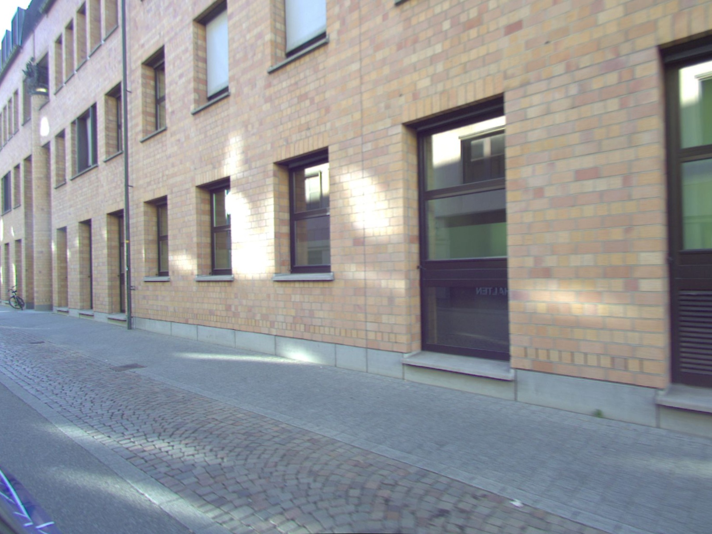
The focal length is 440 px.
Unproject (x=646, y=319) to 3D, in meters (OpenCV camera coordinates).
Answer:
(2.72, 0.48, 4.13)

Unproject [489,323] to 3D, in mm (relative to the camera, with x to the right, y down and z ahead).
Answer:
(1809, 740, 5983)

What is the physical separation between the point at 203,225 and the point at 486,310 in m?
7.06

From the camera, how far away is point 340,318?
22.8 ft

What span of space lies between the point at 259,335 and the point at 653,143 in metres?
6.78

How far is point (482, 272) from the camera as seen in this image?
18.8 feet

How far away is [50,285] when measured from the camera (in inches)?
804

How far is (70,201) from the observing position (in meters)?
17.0

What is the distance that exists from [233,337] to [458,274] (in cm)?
516

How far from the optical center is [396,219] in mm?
6159

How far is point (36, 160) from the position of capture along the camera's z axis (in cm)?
2031

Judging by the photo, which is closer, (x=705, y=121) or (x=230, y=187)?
(x=705, y=121)

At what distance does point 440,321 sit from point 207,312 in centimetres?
564

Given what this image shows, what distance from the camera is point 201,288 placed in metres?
10.0

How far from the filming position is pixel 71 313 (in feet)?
55.5

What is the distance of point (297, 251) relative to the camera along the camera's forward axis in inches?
334

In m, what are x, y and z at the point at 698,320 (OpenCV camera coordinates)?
(3.23, 0.49, 4.15)

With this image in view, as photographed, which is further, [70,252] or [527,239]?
[70,252]

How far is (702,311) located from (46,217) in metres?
23.9

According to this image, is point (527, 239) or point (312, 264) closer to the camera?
point (527, 239)

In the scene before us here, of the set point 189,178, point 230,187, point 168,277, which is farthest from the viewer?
point 168,277

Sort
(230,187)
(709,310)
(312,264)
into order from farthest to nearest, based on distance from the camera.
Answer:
(230,187), (312,264), (709,310)

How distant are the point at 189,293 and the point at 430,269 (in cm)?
644
